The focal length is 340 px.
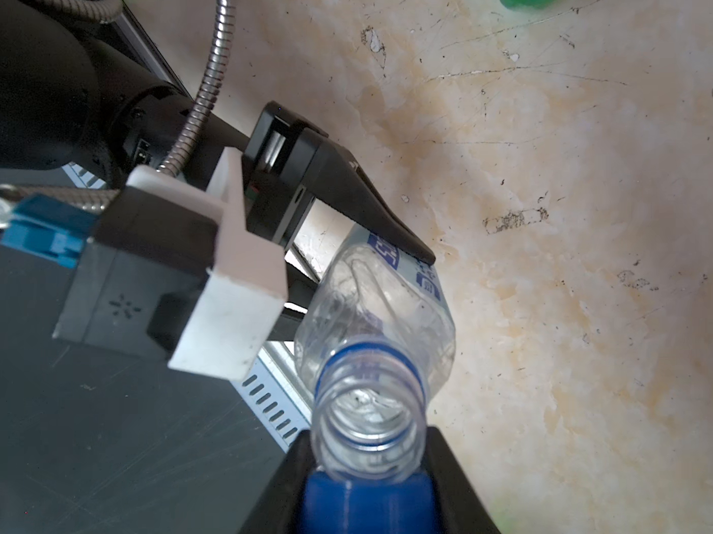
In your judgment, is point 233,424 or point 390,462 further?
point 233,424

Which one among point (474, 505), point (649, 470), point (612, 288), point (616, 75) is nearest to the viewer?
point (474, 505)

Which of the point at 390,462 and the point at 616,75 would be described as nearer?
the point at 390,462

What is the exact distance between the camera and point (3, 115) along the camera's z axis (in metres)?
0.12

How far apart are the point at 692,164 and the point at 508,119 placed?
168 mm

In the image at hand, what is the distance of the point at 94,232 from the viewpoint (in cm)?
8.3

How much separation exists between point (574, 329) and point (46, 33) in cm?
40.3

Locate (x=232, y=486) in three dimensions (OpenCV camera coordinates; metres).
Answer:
(-0.131, 0.219, 0.377)

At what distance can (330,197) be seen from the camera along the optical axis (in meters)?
0.15

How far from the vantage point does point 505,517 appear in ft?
1.20

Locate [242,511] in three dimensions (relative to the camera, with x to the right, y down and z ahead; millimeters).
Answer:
(-123, 247, 383)

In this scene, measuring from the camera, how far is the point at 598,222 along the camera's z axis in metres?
0.30

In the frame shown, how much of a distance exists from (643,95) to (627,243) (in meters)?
0.12

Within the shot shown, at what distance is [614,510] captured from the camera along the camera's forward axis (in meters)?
0.35

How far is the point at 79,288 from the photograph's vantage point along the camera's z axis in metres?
0.08

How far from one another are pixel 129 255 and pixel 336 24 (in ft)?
0.92

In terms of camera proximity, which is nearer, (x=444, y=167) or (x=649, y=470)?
(x=444, y=167)

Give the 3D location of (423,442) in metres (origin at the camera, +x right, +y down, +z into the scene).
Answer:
(0.016, 0.037, 0.079)

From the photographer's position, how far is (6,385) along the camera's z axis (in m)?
0.37

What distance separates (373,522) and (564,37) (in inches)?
13.89

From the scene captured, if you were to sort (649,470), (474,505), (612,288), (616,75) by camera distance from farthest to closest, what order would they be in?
(649,470), (612,288), (616,75), (474,505)

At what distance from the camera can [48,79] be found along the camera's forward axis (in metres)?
0.13

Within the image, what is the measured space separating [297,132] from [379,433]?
0.12m
